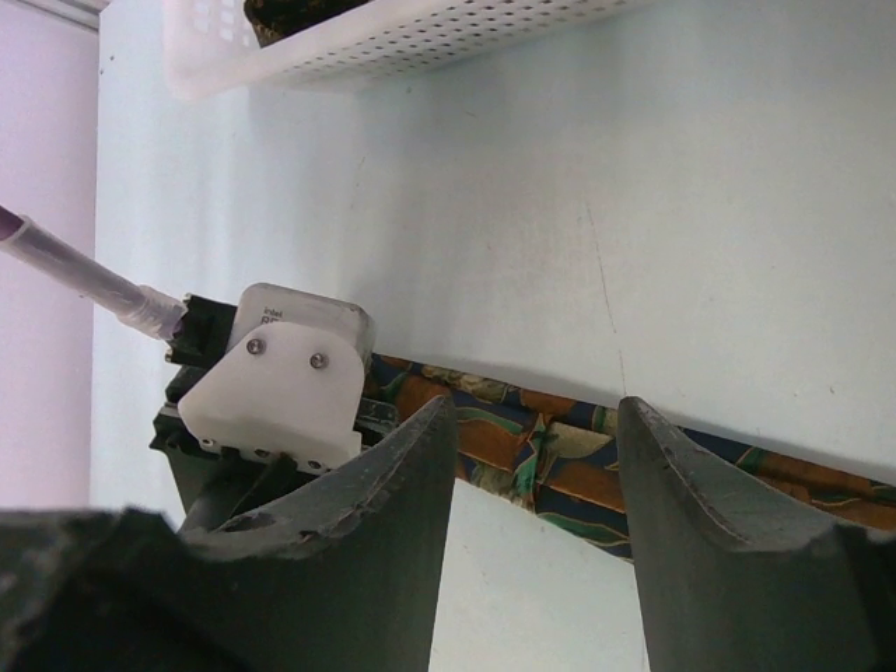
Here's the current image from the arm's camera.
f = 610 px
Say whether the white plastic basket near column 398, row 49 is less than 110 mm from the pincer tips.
no
